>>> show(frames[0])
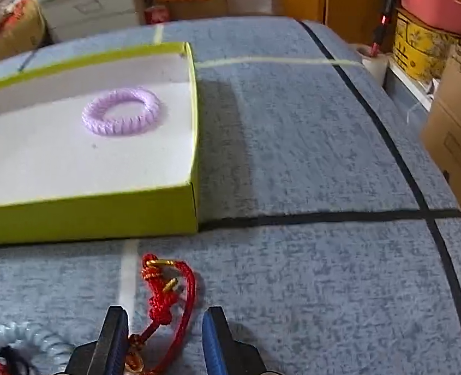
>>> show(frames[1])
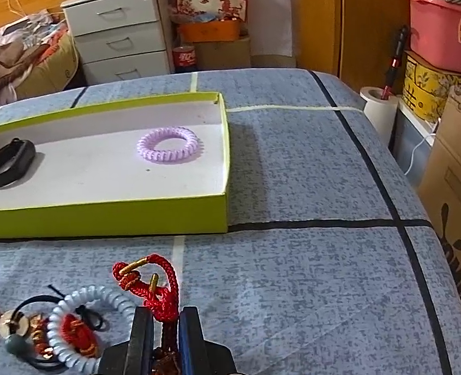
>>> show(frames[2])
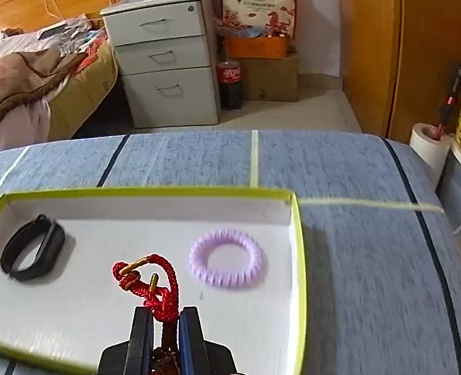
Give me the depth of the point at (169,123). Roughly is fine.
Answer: 58 inches.
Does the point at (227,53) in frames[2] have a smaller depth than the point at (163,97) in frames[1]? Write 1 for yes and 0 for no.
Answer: 0
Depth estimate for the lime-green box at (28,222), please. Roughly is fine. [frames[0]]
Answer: 5 inches.
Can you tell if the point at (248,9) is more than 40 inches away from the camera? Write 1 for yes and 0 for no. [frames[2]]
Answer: 1
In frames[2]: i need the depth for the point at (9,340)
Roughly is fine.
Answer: 7 inches.
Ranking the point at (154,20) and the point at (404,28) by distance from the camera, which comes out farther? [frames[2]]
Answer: The point at (154,20).
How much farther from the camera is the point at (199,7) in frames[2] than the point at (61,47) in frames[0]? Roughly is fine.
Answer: 31 inches.
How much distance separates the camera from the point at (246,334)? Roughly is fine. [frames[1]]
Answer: 6 inches.
